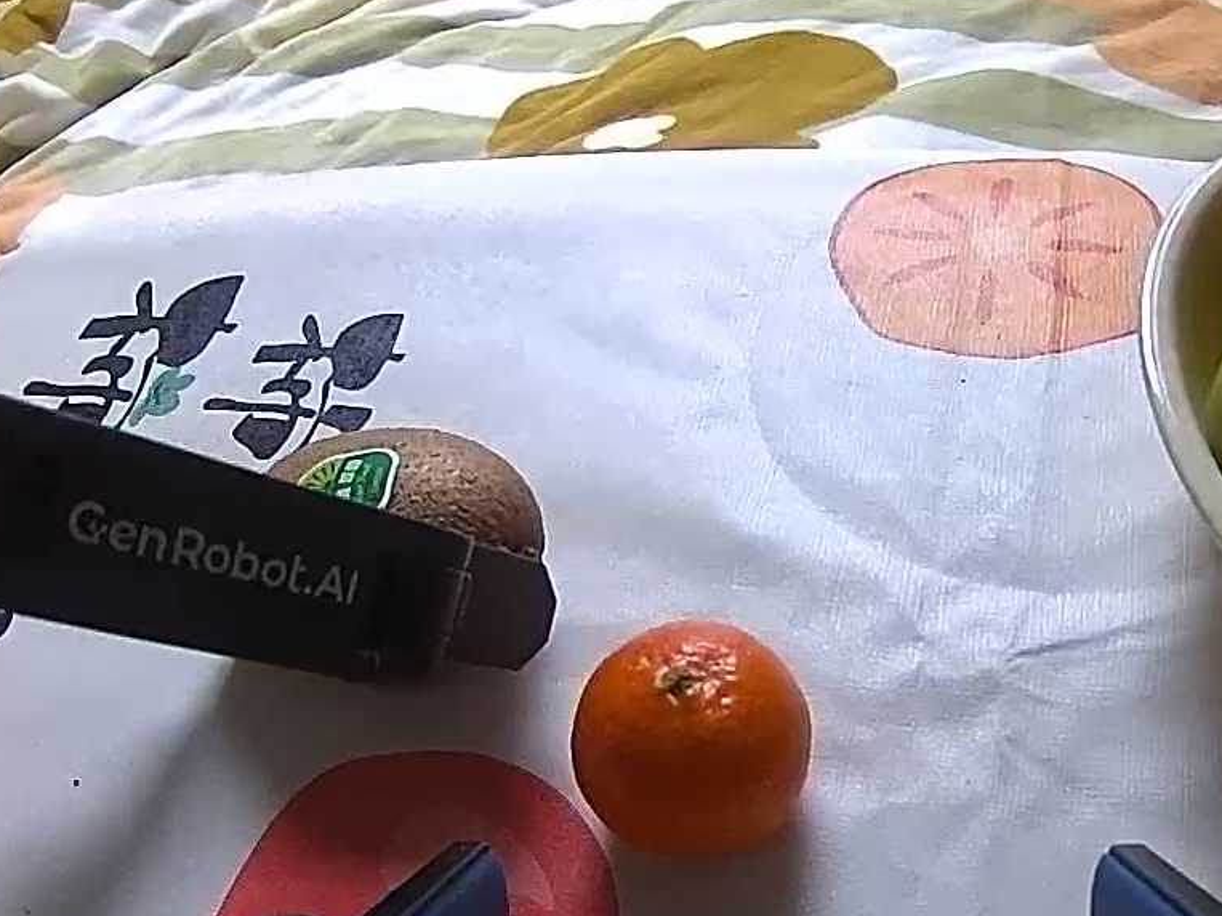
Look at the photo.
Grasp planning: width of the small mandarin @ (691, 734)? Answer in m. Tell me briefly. From the image, the width of the small mandarin @ (691, 734) is estimated at 0.037 m.
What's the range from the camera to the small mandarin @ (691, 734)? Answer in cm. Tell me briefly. The camera is separated from the small mandarin @ (691, 734) by 17.1 cm.
